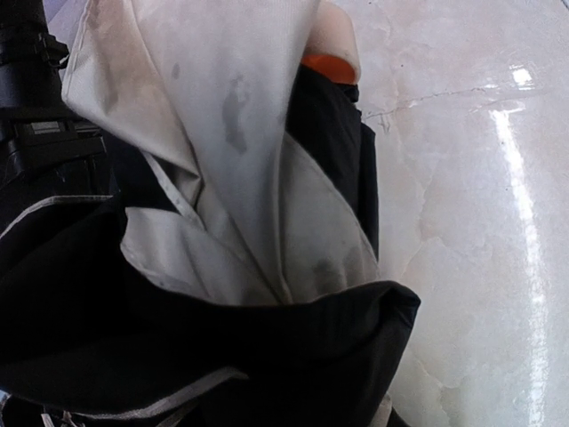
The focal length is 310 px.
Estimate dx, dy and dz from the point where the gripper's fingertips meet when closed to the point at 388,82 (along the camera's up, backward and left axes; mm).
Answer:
(98, -7, -36)

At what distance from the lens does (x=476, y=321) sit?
79mm

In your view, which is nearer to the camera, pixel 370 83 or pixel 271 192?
pixel 271 192

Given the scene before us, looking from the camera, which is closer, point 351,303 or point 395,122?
point 351,303

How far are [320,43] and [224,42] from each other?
0.028 metres

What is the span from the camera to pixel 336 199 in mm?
68

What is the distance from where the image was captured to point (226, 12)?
0.062 meters

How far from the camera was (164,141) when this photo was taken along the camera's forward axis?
0.218ft

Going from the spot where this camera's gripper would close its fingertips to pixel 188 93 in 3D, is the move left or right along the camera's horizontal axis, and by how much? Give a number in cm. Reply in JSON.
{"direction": "left", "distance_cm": 2.3}

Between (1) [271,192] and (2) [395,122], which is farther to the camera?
(2) [395,122]

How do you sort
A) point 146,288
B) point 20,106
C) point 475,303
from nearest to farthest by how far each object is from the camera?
point 146,288, point 475,303, point 20,106

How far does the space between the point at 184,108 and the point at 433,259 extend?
0.081 metres

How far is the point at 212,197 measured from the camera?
0.067 meters

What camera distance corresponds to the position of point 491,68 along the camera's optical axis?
8.4 cm

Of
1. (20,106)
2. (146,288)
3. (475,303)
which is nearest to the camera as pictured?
(146,288)

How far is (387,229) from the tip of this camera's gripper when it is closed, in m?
0.055

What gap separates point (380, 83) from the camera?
4.03 inches

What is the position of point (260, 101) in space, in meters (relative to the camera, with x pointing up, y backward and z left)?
(0.023, -0.063, 0.005)

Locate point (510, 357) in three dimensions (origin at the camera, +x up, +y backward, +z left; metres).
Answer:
(-0.044, -0.072, -0.069)

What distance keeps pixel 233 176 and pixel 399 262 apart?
5.9cm

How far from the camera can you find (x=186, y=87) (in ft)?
0.215

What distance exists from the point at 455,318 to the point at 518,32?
0.105 metres

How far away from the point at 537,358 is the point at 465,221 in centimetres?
5.1

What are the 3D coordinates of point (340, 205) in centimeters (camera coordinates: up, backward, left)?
(0.2, -6.8, -1.2)

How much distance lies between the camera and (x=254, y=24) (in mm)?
61

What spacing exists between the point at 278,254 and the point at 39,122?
0.129 metres
